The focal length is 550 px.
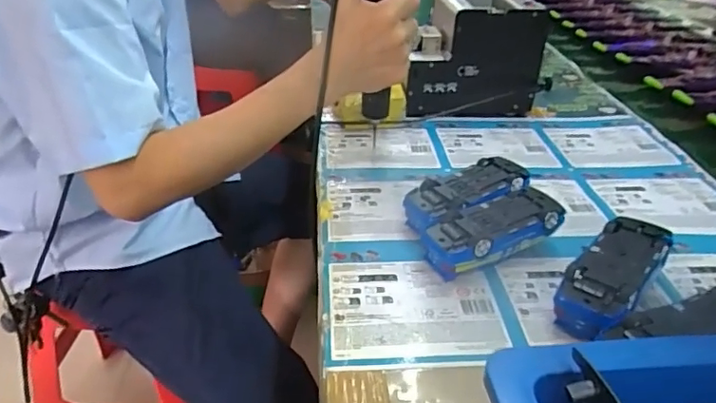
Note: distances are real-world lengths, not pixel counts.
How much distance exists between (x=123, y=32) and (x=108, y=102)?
8.0cm

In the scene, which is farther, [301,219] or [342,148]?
[301,219]

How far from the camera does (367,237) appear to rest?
0.517 metres

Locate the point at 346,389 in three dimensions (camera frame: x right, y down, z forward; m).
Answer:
(-0.008, 0.127, 0.371)

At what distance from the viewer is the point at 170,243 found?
0.730 metres

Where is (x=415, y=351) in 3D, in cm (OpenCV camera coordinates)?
(4.2, 11.0, 40.1)

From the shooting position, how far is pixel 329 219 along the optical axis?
0.542 m

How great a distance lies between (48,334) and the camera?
0.834m

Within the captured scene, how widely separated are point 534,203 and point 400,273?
140 mm

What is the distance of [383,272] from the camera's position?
474 mm

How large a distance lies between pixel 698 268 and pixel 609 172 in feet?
0.586

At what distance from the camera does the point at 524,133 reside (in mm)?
726

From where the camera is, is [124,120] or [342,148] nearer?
[124,120]

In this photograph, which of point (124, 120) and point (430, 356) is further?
point (124, 120)

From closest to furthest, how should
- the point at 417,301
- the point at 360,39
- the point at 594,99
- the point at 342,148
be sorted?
the point at 417,301, the point at 360,39, the point at 342,148, the point at 594,99

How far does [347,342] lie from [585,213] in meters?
0.304

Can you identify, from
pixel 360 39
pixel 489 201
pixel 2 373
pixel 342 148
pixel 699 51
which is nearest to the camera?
pixel 489 201

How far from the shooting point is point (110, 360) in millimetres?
1310

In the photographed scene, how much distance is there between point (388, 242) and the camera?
511mm

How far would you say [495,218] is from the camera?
0.480 m

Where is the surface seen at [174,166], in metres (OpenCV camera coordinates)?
(-0.184, -0.035, 0.547)

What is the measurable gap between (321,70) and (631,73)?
630 mm

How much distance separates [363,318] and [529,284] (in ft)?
0.490
